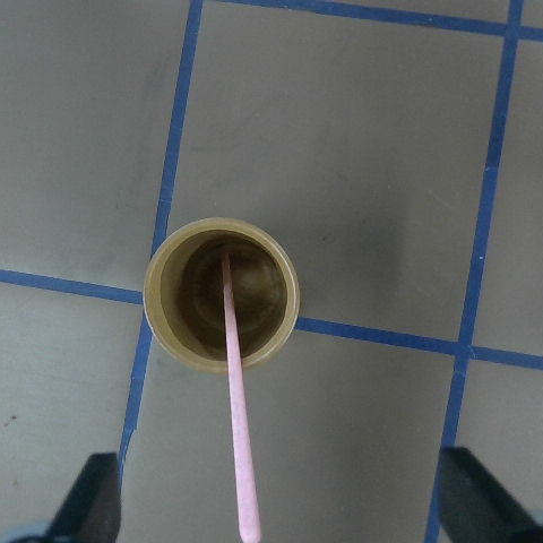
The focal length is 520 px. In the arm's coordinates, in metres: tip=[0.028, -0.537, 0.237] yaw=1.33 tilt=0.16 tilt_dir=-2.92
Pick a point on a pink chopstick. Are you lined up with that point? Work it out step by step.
Pink chopstick: at (248, 508)
Spot straight below the gripper: (277, 364)
Gap right in the picture: about -0.012 m
Gap up in the picture: about -0.029 m
Picture right, in the arm's axes = (cos(yaw), sin(yaw)) = (cos(1.33), sin(1.33)) = (0.238, 0.971)
Picture up, in the arm's axes = (-sin(yaw), cos(yaw)) = (-0.971, 0.238)
Move = gap right * picture right + gap up * picture up = -0.012 * (0.238, 0.971) + (-0.029) * (-0.971, 0.238) = (0.025, -0.019) m
New position = tip + move = (0.028, -0.537) + (0.025, -0.019) = (0.053, -0.556) m
Length of the move = sqrt(0.025^2 + (-0.019)^2) = 0.031 m
Lined up (within 0.02 m)? 0.031 >= 0.02, so no
